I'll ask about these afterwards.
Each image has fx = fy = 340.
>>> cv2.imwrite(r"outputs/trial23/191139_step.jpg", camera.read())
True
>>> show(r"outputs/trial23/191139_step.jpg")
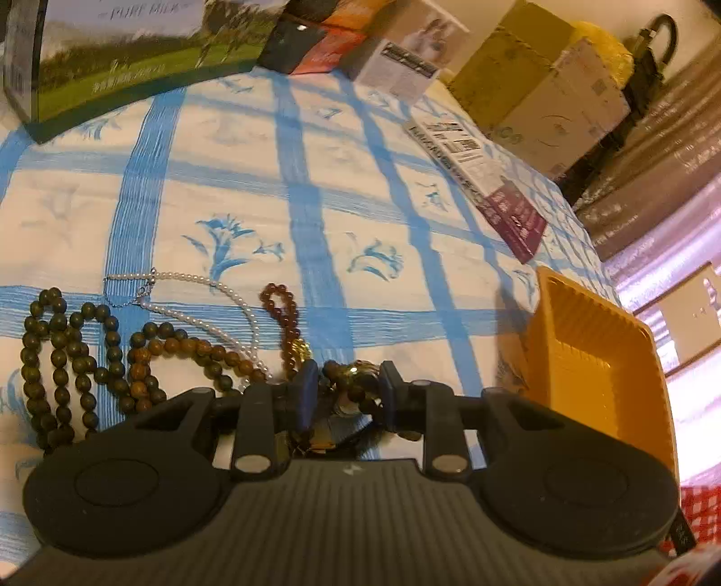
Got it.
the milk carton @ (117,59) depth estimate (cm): 15.6
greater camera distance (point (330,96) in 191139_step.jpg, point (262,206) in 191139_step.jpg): point (330,96) in 191139_step.jpg
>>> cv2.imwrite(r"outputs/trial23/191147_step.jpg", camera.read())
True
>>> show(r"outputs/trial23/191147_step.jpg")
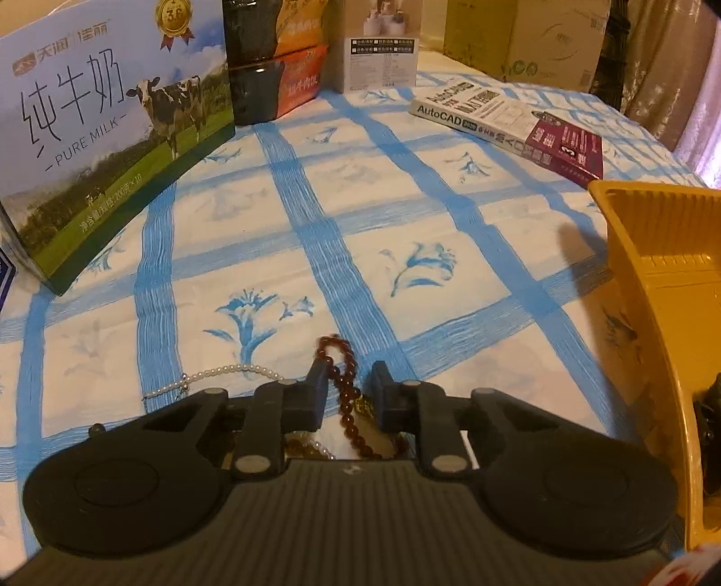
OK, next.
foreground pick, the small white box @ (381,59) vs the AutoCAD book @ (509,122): AutoCAD book
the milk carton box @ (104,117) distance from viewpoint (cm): 18.0
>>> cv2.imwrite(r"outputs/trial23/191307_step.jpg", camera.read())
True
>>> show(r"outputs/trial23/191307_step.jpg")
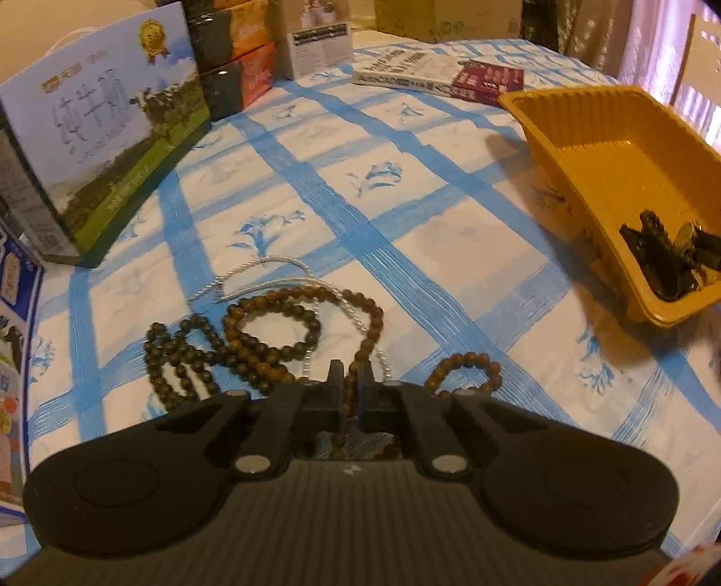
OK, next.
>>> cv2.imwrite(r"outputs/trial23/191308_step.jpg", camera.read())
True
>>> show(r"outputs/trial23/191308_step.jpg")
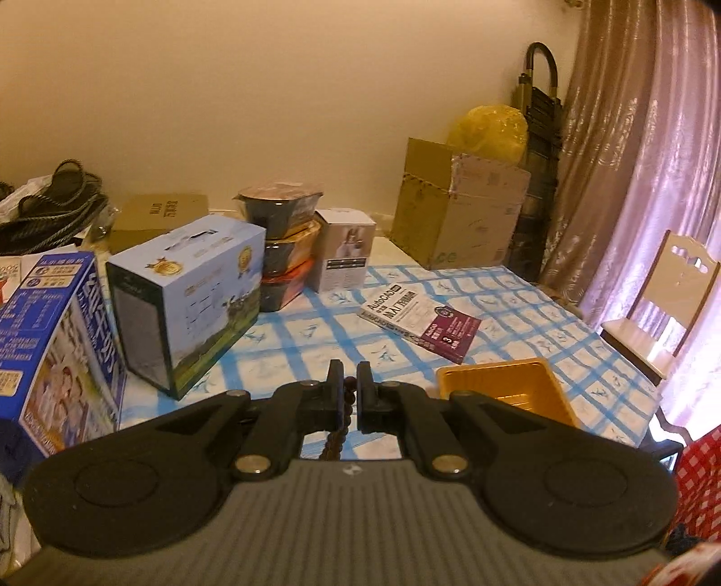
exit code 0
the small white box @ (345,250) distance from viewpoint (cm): 79.0
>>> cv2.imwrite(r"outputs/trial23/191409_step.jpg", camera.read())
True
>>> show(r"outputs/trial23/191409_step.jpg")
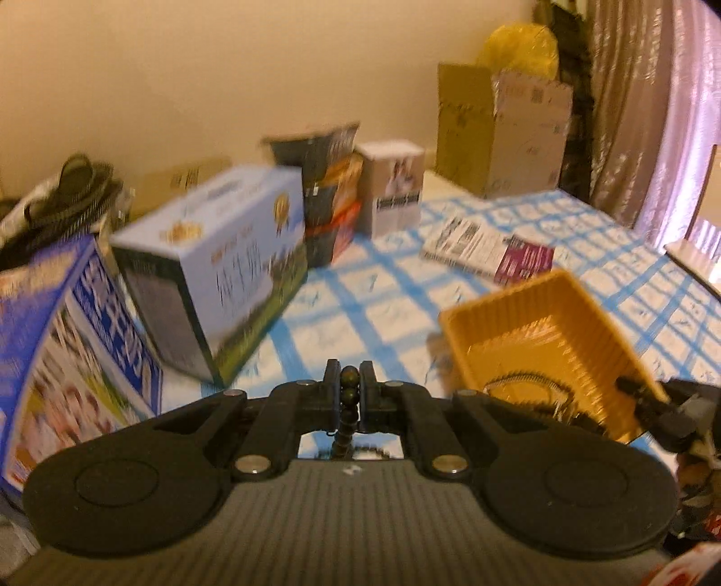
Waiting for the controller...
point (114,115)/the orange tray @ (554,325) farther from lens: point (114,115)
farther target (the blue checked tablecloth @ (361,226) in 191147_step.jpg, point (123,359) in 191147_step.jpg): blue checked tablecloth @ (361,226) in 191147_step.jpg
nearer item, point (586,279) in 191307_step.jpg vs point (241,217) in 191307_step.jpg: point (586,279) in 191307_step.jpg
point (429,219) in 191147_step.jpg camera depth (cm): 24.7
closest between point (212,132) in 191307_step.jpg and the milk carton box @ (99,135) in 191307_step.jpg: milk carton box @ (99,135) in 191307_step.jpg
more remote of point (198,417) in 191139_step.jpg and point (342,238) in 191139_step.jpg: point (342,238) in 191139_step.jpg
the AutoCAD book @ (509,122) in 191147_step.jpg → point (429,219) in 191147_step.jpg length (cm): 23.7
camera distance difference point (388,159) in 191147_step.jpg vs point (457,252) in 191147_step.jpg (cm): 8.0
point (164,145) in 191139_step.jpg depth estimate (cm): 20.3
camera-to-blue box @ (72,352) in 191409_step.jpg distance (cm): 20.1
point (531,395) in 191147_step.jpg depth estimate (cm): 15.6
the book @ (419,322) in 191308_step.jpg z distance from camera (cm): 73.7
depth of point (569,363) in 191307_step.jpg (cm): 16.3
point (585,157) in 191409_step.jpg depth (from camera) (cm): 152.0
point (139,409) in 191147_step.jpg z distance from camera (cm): 14.4
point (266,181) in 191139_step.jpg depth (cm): 23.8
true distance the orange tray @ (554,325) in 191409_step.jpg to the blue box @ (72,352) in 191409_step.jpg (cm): 59.3
